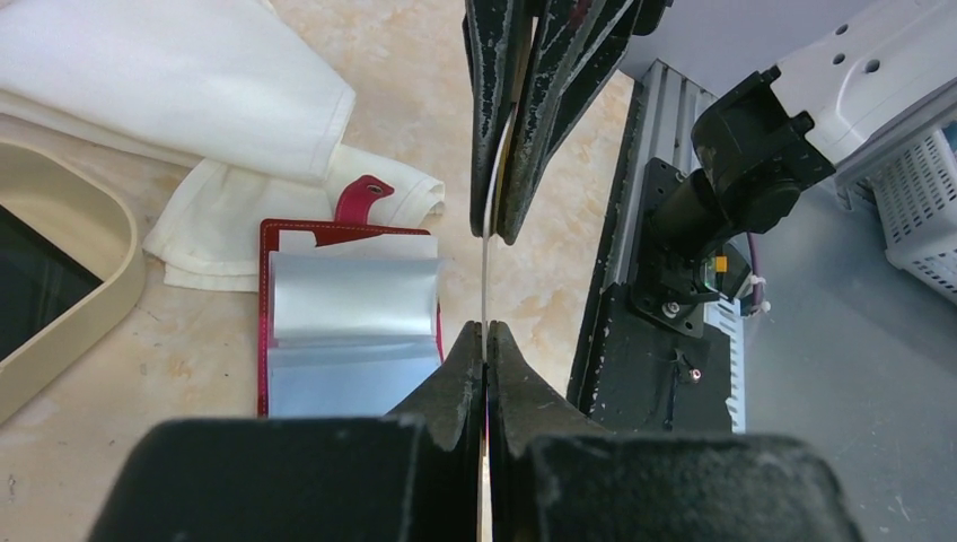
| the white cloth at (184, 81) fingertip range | 0.269 m |
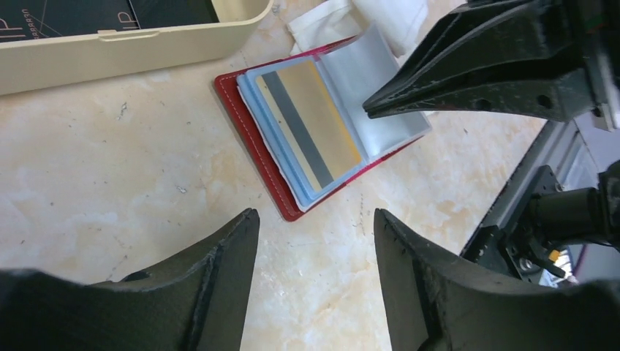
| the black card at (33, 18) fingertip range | 0.158 m |
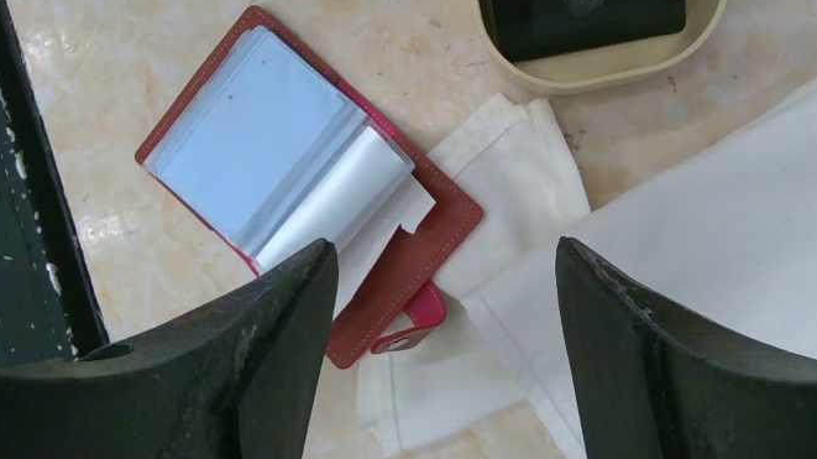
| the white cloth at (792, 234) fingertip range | 0.162 m |
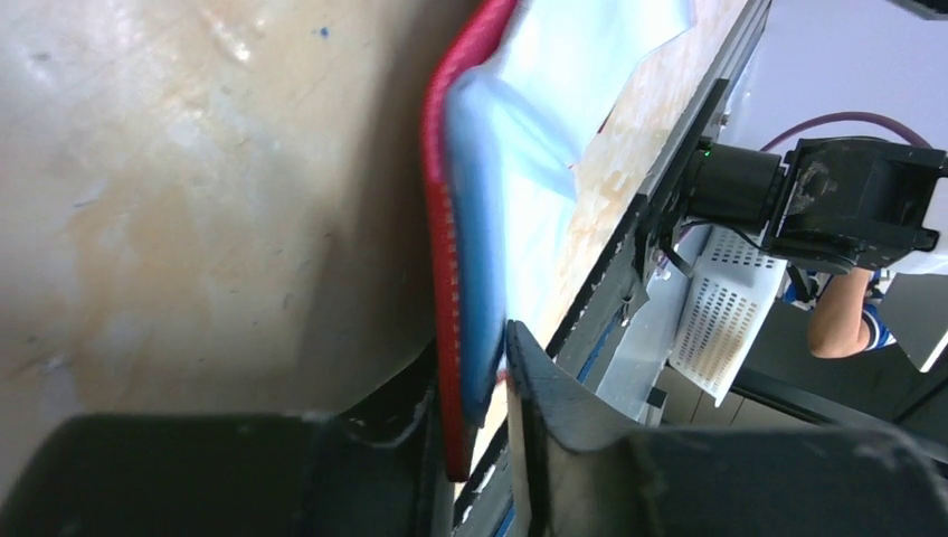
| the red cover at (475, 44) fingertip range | 0.081 m |
